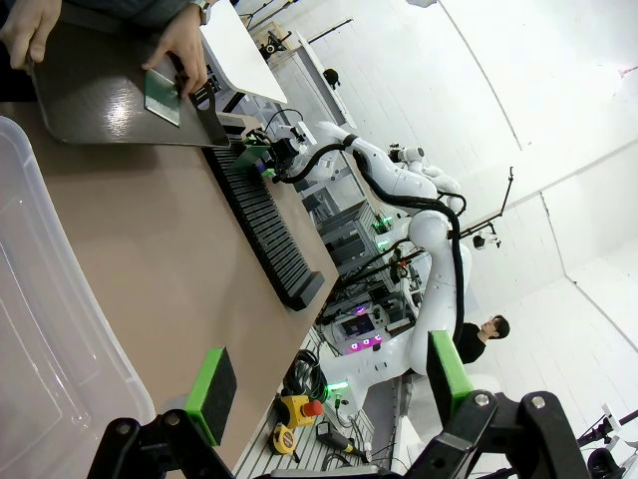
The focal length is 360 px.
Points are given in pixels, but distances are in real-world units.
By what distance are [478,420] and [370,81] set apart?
4.397 metres

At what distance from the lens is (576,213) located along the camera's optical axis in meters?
3.760

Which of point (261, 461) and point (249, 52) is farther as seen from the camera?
point (249, 52)

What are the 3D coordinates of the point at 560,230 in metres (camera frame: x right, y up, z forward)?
(3.086, 0.194, 3.900)

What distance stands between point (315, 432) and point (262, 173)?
0.725m

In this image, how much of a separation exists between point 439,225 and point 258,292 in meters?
0.485

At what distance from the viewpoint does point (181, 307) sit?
0.507m

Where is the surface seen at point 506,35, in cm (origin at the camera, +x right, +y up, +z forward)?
(219.3, 245.1, 331.7)

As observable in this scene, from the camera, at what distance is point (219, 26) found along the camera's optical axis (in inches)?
46.95

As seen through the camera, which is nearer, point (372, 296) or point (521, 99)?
point (372, 296)

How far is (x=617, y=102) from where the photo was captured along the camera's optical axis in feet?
10.191

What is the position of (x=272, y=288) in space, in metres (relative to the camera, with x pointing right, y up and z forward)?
(-0.102, -0.095, 0.777)

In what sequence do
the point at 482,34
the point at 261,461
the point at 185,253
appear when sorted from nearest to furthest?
1. the point at 185,253
2. the point at 261,461
3. the point at 482,34

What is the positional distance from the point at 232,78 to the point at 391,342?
3.186 ft

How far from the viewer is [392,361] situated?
968 mm

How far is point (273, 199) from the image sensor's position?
0.970 meters

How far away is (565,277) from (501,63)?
9.328 ft

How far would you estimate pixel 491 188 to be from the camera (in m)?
4.015

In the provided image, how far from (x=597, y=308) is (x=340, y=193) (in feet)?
10.374

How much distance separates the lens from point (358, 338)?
299.8cm

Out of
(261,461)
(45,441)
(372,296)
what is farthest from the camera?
(372,296)

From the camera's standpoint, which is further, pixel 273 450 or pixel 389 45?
pixel 389 45

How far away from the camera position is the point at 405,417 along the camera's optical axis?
1290 mm
